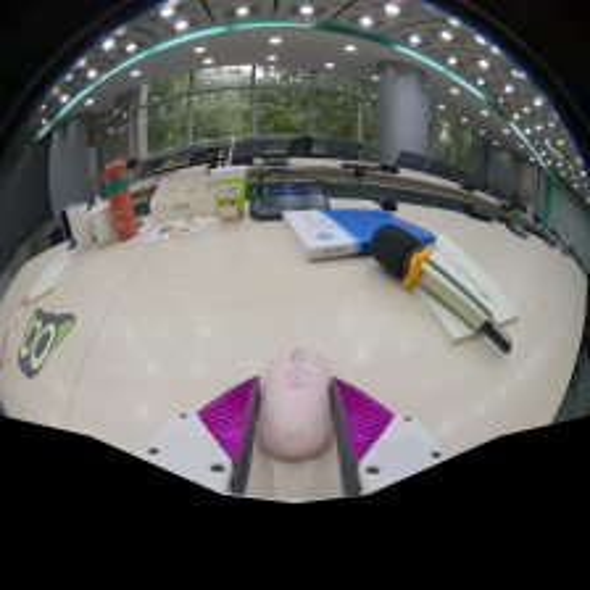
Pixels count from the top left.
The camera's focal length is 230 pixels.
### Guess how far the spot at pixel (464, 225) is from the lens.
66.4 cm

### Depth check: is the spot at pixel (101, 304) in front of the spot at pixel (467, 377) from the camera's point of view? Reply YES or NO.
NO

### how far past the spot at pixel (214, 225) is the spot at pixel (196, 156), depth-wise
157.0 cm

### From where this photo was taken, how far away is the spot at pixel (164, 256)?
39.1 cm

